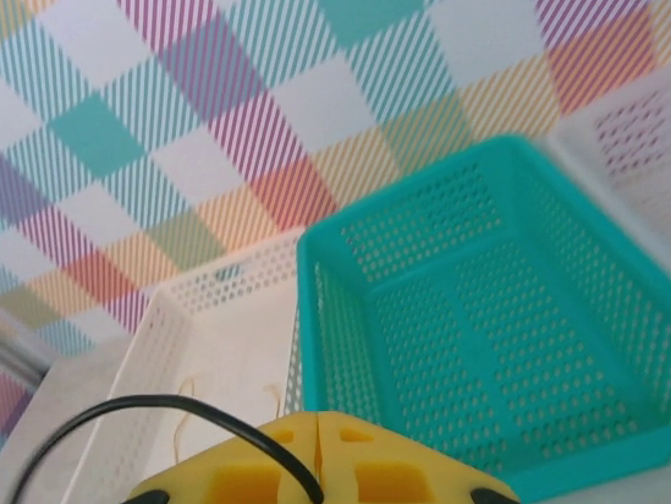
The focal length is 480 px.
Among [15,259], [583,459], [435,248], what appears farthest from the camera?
[15,259]

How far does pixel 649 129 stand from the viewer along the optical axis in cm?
48.1

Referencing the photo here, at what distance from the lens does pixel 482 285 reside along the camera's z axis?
1.676 ft

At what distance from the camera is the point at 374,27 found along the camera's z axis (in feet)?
1.52

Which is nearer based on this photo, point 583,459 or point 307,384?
point 583,459

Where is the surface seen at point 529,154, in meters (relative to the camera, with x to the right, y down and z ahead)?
(0.184, -0.092, 0.466)

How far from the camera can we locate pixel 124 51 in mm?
489

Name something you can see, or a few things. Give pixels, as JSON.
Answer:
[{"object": "black cable", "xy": [158, 399]}]

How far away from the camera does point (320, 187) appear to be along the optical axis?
1.920 feet

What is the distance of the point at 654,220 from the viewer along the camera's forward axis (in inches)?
18.41

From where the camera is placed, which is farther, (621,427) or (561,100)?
(561,100)

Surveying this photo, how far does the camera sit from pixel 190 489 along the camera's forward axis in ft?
0.21

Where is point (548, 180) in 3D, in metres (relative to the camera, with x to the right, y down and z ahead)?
(0.188, -0.063, 0.434)

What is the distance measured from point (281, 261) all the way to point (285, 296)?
5.0cm

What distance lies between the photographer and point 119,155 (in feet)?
1.87

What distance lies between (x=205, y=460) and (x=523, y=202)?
49.9 cm

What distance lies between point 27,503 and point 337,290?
50.6 centimetres

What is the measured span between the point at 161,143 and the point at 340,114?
0.21m
